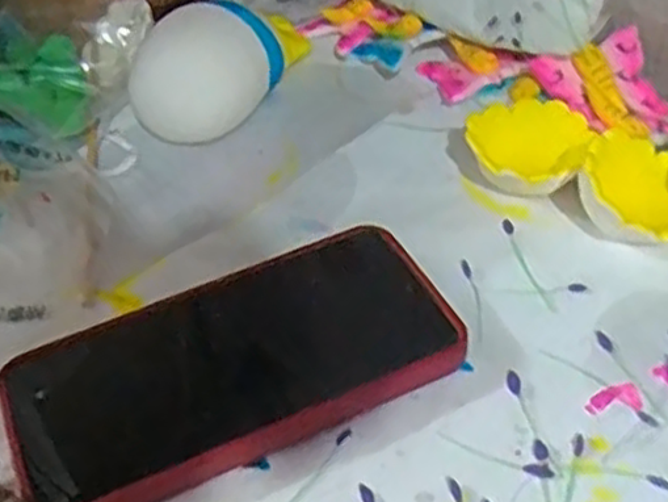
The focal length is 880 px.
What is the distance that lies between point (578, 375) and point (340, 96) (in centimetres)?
22.0

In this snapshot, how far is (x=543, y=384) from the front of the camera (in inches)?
12.67

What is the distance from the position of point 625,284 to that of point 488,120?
0.10 m

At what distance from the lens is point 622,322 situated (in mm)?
341

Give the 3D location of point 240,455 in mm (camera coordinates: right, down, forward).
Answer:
(-32, 70, 302)

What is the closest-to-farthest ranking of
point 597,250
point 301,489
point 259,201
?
point 301,489
point 597,250
point 259,201

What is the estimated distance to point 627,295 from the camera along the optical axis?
35.3cm

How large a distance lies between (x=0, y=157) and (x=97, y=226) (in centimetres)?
6.8

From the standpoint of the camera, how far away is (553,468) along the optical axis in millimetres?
294

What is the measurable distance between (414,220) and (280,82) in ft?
0.46

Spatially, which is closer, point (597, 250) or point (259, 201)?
point (597, 250)

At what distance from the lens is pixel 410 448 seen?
307mm

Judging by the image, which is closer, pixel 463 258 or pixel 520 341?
pixel 520 341

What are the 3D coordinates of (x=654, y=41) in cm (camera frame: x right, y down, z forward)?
(15.7, -10.3, 43.5)

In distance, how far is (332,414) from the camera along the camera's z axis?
0.31 metres

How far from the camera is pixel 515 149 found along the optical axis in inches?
15.62

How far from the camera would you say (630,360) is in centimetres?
32.6

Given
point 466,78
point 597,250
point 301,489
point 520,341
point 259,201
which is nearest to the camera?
point 301,489

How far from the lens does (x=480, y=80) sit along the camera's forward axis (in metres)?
0.46

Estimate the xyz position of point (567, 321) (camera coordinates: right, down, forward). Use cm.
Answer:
(9.1, 2.7, 34.4)

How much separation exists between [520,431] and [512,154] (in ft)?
0.45

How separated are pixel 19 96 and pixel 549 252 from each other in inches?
11.10
